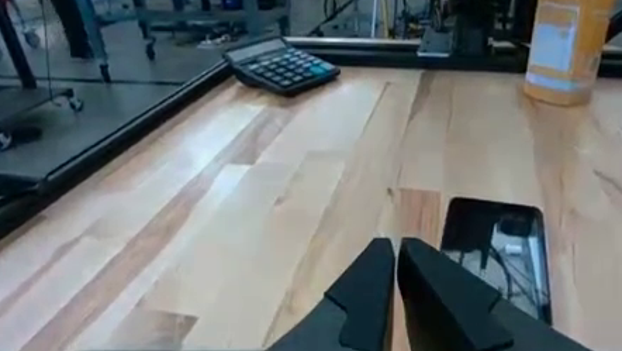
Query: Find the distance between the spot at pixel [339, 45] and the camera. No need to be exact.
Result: 80 cm
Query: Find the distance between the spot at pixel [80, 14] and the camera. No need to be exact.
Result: 358 cm
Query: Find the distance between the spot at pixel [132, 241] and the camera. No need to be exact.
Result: 37 cm
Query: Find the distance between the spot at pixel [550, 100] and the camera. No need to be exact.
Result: 54 cm
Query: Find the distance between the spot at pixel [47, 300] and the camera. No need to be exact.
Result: 32 cm
